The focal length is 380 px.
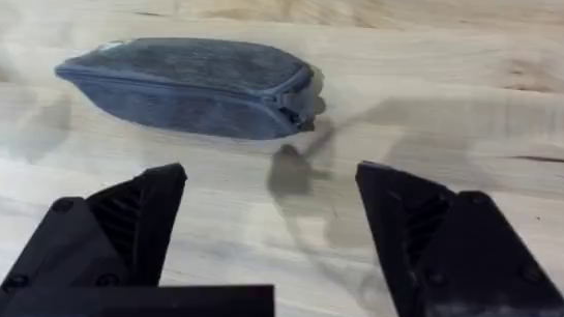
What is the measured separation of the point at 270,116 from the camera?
0.31 metres

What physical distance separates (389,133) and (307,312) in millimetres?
196

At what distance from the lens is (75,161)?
1.391 feet

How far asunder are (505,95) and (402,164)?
107 millimetres

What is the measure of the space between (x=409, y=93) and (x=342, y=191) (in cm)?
11.1

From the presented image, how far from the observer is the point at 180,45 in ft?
1.09

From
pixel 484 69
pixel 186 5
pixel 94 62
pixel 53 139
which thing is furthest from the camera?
pixel 53 139

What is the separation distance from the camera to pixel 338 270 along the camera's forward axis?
379 millimetres

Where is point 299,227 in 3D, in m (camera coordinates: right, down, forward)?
(0.017, 0.069, 0.383)

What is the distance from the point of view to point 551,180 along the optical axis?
340mm

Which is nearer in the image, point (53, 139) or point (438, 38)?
point (438, 38)

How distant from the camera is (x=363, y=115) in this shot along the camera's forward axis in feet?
1.20

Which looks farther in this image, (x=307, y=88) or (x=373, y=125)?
(x=373, y=125)

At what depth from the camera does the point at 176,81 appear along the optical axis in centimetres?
30.8

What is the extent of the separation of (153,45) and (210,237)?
20.2 cm

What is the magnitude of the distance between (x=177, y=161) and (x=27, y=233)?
0.21m

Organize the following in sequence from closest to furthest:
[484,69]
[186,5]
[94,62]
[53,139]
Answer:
[94,62] < [484,69] < [186,5] < [53,139]

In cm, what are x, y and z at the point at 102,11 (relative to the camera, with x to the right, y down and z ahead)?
(-19.7, -16.1, 40.5)

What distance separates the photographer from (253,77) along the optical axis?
1.028 feet

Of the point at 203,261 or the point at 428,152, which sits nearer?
the point at 428,152

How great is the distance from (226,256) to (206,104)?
6.73 inches

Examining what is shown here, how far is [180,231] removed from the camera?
0.41 meters

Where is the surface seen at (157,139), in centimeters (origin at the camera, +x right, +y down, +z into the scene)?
(-13.4, -2.1, 40.4)
